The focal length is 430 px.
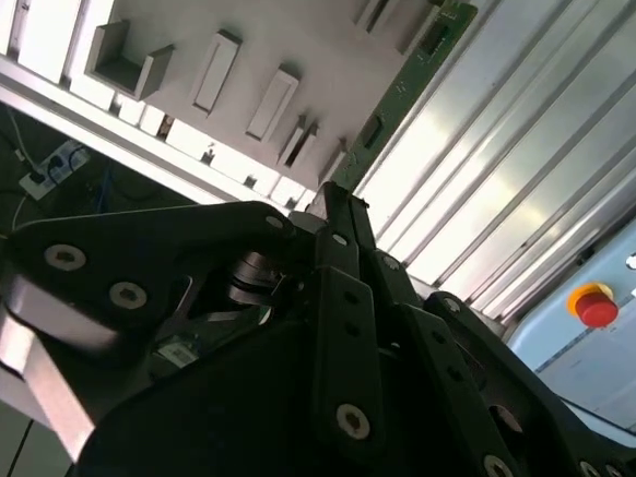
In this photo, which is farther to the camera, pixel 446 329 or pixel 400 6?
pixel 400 6

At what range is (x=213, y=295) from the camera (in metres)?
0.11

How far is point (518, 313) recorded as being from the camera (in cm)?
42.7

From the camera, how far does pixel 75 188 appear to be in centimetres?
127.5

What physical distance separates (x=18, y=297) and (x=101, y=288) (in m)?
0.01

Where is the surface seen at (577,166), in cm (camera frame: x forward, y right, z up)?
(34.8, 20.9, 5.8)

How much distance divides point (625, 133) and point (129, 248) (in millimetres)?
381

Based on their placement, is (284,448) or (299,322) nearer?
(284,448)

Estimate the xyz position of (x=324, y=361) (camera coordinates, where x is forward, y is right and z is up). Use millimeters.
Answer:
(73, 1, -21)

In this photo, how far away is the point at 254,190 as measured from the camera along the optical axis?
1.212 feet

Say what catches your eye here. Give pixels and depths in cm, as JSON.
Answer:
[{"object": "green stick", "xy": [411, 81], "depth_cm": 16.5}]

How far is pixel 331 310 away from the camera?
0.09 m

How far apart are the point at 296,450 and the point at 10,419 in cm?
181.3

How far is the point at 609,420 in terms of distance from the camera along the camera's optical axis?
1.521 ft

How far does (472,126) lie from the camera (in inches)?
13.14

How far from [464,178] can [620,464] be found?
0.952 feet

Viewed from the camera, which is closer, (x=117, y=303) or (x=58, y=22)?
(x=117, y=303)

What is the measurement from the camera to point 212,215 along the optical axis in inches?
4.10
